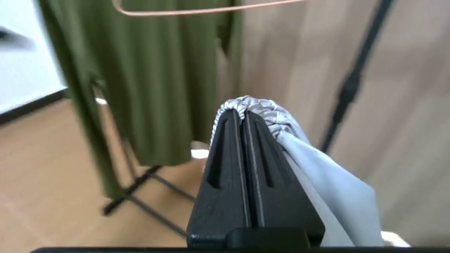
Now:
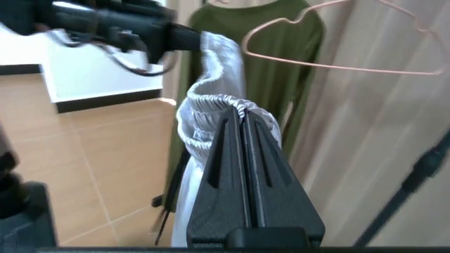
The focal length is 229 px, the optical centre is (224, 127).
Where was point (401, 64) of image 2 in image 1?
out of view
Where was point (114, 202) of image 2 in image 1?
[56, 230]
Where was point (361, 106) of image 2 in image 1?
[279, 46]
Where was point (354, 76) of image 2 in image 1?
[265, 15]
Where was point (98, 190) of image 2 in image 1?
[30, 225]
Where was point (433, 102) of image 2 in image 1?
[341, 25]
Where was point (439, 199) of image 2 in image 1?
[363, 114]
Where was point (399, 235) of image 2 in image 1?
[340, 155]
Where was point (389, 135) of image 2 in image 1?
[312, 68]
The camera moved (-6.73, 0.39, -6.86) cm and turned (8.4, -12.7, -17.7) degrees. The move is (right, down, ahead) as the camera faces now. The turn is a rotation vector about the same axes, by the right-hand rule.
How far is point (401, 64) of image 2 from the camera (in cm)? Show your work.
Same point in image 1: out of view, so can't triangulate
Depth by eye ≈ 63.0 cm
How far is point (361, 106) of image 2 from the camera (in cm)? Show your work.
Same point in image 1: (279, 46)
Lens distortion: small
Corrected for the turn = (279, 46) rotated by (-8.4, 12.7, 17.7) degrees = (352, 106)
Disparity in x = 352 - 361 = -9 px, too small to triangulate
Depth by eye ≈ 74.1 cm
